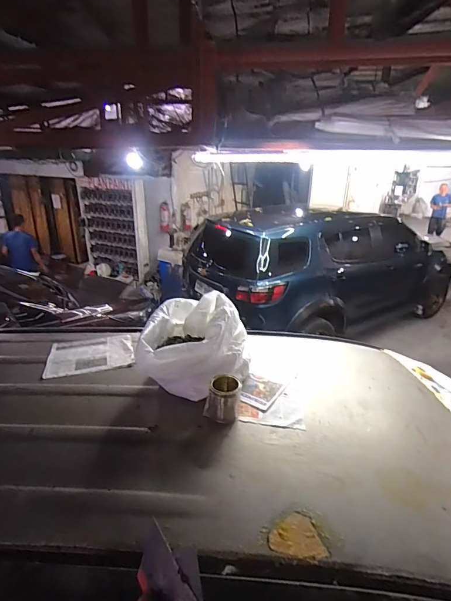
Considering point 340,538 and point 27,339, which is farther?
point 27,339

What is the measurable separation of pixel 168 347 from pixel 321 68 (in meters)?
1.538

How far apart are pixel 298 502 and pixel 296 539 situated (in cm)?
10.6

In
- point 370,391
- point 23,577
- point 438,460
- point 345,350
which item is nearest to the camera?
point 23,577

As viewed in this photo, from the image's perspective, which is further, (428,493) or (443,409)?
(443,409)

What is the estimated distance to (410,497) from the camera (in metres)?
0.918

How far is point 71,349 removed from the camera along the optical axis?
1534 millimetres

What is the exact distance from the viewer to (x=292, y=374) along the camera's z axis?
1.386 meters

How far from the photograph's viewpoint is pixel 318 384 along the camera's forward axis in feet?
4.374

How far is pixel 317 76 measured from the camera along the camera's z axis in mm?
1739

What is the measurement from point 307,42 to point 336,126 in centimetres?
46.7

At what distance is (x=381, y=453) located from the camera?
103.7 centimetres

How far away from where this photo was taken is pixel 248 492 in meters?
0.909

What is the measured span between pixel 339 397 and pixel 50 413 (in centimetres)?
102.0

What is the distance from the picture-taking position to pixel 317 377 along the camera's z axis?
4.563 ft

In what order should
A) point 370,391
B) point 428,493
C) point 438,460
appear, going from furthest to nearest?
1. point 370,391
2. point 438,460
3. point 428,493

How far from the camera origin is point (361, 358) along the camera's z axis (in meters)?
1.617

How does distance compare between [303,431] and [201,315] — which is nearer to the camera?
[303,431]

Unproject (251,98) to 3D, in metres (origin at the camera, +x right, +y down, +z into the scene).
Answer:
(0.130, -1.030, 1.825)

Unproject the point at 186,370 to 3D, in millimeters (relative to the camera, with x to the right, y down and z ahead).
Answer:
(-128, 231, 1159)

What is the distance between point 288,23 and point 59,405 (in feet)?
6.305

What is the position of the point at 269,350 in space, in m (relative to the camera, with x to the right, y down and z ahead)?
(0.197, 0.223, 1.585)

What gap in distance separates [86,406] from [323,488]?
83.5 cm
